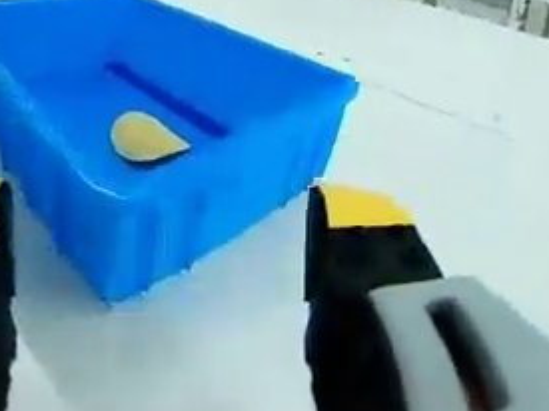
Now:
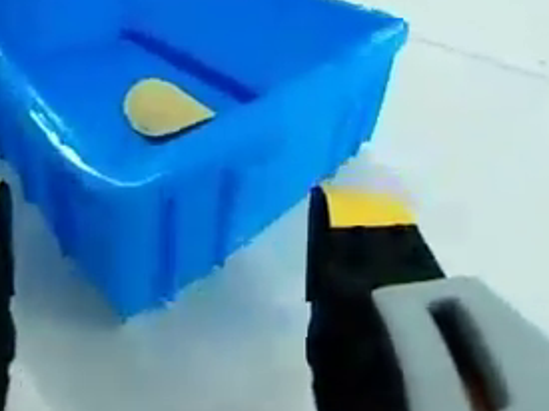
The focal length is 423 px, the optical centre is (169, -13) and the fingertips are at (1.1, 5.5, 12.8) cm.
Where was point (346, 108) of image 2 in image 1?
[300, 150]
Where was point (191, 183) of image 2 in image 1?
[168, 202]
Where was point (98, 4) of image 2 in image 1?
[91, 40]
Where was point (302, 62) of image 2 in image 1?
[266, 108]
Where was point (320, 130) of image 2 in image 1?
[277, 167]
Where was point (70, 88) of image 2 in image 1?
[66, 113]
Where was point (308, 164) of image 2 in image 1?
[267, 193]
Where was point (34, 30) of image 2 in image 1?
[35, 59]
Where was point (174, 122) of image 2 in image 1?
[154, 151]
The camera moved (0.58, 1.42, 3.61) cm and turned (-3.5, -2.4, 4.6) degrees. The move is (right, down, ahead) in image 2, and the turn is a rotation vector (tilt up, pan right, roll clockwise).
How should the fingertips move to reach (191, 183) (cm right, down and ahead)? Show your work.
In image 1: (168, 202)
Lens distortion: too large to triangulate
Estimated depth ~ 9.4 cm
Right of the camera ~ 0.6 cm
Down from the camera ~ 4.7 cm
Offset = (right, down, depth) - fingertips = (0.6, 4.7, 9.4) - (1.1, 5.5, 12.8) = (-0.5, -0.8, -3.4) cm
Between the fingers? maybe
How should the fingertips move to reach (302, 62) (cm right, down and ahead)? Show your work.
In image 1: (266, 108)
Lens distortion: too large to triangulate
Estimated depth ~ 22.3 cm
Right of the camera ~ 7.4 cm
Down from the camera ~ 4.2 cm
Offset = (right, down, depth) - fingertips = (7.4, 4.2, 22.3) - (1.1, 5.5, 12.8) = (6.3, -1.3, 9.5) cm
Between the fingers? no
